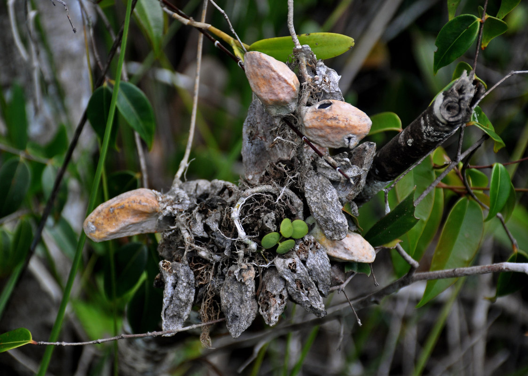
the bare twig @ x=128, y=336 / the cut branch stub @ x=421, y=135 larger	the bare twig
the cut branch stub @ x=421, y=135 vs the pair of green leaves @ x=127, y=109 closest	the cut branch stub
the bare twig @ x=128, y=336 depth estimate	35 centimeters
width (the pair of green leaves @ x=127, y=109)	6 centimeters
